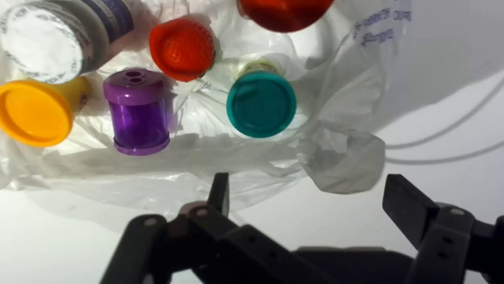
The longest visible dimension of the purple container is 69 mm.
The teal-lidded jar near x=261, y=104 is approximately 50 mm in width.
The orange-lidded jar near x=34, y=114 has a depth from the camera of 206 mm.
